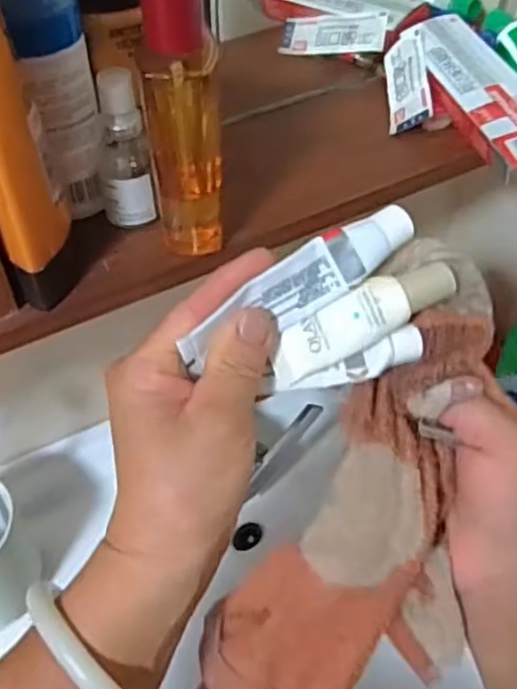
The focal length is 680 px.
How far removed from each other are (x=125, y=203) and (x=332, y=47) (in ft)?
0.773

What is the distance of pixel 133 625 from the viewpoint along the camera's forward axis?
0.843 feet

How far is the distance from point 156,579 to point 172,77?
0.212 m

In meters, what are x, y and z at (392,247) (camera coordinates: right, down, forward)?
(0.056, -0.042, 0.292)

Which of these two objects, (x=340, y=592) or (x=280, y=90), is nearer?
(x=340, y=592)

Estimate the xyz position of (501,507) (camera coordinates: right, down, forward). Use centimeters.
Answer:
(10.0, 6.7, 30.1)

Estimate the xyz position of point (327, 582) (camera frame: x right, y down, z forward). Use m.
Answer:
(0.027, 0.093, 0.283)

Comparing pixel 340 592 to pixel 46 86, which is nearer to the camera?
pixel 340 592

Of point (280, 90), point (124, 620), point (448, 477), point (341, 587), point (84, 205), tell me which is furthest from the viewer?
point (280, 90)

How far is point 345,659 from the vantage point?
0.974 ft

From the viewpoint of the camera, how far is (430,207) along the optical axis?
67.6 centimetres

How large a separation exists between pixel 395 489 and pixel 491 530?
45 millimetres

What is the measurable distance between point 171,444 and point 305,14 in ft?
1.317

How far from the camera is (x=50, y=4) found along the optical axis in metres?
0.308

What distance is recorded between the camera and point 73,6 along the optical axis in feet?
1.045

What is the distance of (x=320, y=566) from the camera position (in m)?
0.284

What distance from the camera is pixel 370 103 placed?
1.535 feet

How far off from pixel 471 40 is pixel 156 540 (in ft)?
1.226

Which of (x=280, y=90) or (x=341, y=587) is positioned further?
(x=280, y=90)

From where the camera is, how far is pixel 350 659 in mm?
298

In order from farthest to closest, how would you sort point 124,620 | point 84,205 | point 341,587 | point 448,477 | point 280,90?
point 280,90 → point 84,205 → point 448,477 → point 341,587 → point 124,620

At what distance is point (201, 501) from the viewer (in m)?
0.257
